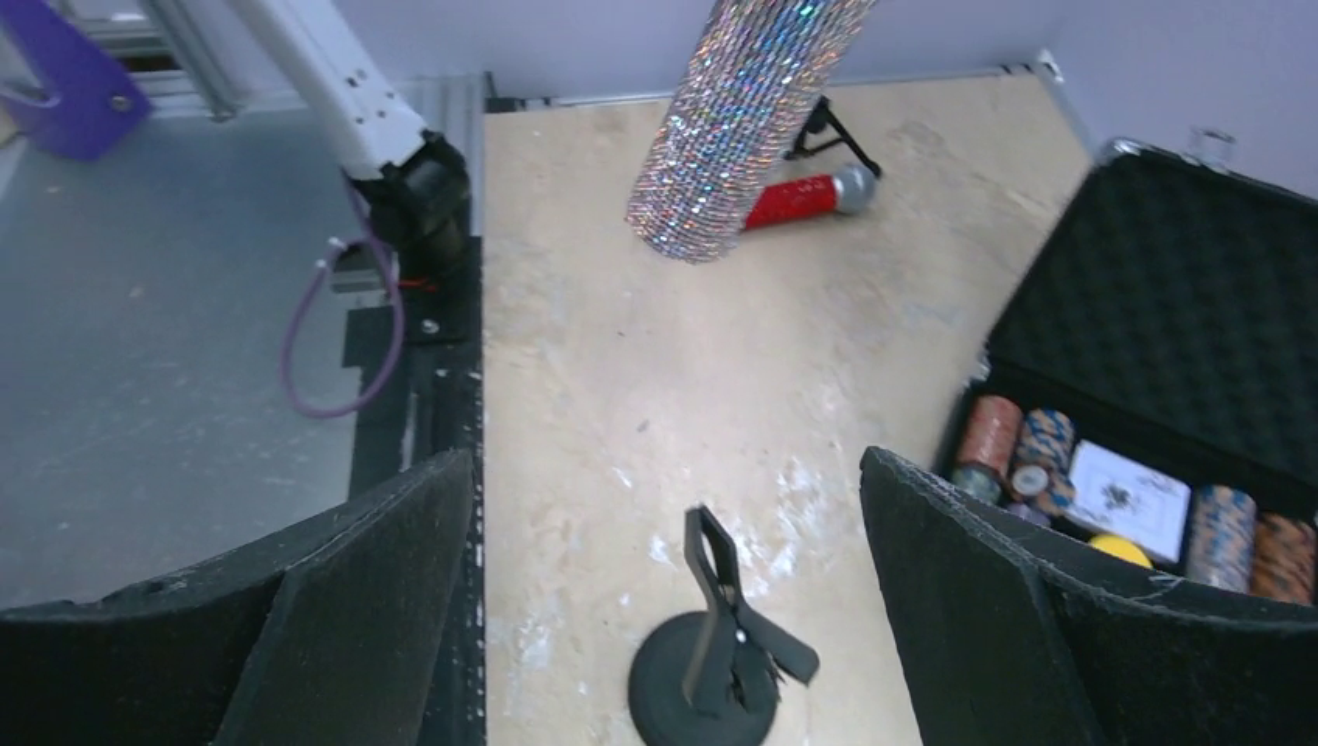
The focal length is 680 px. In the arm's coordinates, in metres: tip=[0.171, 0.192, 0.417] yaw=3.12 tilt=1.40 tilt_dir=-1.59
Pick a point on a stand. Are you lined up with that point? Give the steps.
Stand: at (715, 656)
Going straight down, the gripper lands at: (661, 731)
Gap right in the picture ≈ 0.020 m
Gap up in the picture ≈ -0.006 m, after correcting for the viewing angle (in raw pixels, the point is above the landing spot)
Picture right, in the arm's axes = (cos(yaw), sin(yaw)) = (cos(3.12), sin(3.12)) = (-1.000, 0.022)
Picture up, in the arm's axes = (-sin(yaw), cos(yaw)) = (-0.022, -1.000)
Move = gap right × picture right + gap up × picture up = 0.020 × (-1.000, 0.022) + (-0.006) × (-0.022, -1.000) = (-0.020, 0.006) m
New position = tip + move = (0.171, 0.192) + (-0.020, 0.006) = (0.151, 0.198) m
Distance to move = √((-0.020)² + 0.006²) = 0.021 m
Lined up (within 0.02 m)? 0.021 ≥ 0.02, so no
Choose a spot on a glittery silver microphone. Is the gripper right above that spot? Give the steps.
Glittery silver microphone: at (771, 47)
Going straight down, the gripper lands at: (661, 731)
Gap right in the picture ≈ 0.028 m
Gap up in the picture ≈ 0.117 m
Picture right, in the arm's axes = (cos(yaw), sin(yaw)) = (cos(3.12), sin(3.12)) = (-1.000, 0.022)
Picture up, in the arm's axes = (-sin(yaw), cos(yaw)) = (-0.022, -1.000)
Move = gap right × picture right + gap up × picture up = 0.028 × (-1.000, 0.022) + 0.117 × (-0.022, -1.000) = (-0.031, -0.116) m
New position = tip + move = (0.171, 0.192) + (-0.031, -0.116) = (0.140, 0.076) m
Distance to move = √((-0.031)² + (-0.116)²) = 0.120 m
Lined up (within 0.02 m)? 0.120 ≥ 0.02, so no
